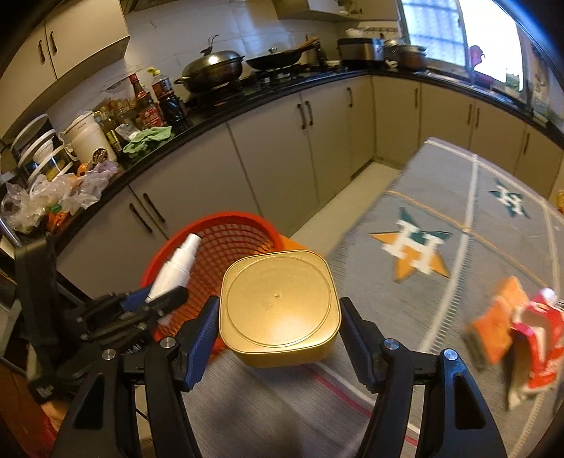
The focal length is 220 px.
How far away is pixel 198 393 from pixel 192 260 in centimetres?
13.5

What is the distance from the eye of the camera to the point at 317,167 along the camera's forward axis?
1118 mm

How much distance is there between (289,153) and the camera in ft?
3.05

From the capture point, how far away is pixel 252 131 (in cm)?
74.8

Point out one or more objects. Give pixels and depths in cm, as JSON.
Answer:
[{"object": "basket", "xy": [229, 229], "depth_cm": 32.9}, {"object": "gold square container", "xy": [279, 299], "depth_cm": 10.9}, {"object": "white bottle", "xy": [176, 267], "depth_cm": 19.3}, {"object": "grey cloth-covered table", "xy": [458, 211], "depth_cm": 22.6}]

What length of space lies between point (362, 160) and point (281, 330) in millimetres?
1599

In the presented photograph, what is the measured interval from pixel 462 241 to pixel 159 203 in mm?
770

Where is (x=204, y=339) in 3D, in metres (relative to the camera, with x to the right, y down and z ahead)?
(-0.032, 0.042, 0.085)

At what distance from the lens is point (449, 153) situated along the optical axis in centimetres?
31.5

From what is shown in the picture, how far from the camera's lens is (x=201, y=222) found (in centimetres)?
32.0

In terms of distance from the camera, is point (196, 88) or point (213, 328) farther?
point (196, 88)

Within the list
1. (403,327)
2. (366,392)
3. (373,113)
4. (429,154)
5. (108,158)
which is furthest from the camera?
(373,113)

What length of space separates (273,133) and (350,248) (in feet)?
2.48

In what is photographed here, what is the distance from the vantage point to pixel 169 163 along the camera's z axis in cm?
59.3

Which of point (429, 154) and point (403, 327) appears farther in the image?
point (429, 154)

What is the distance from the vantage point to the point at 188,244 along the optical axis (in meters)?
0.21

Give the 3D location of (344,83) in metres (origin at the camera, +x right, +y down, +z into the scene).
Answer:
(0.378, -0.906, 0.932)

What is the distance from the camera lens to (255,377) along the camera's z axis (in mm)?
163
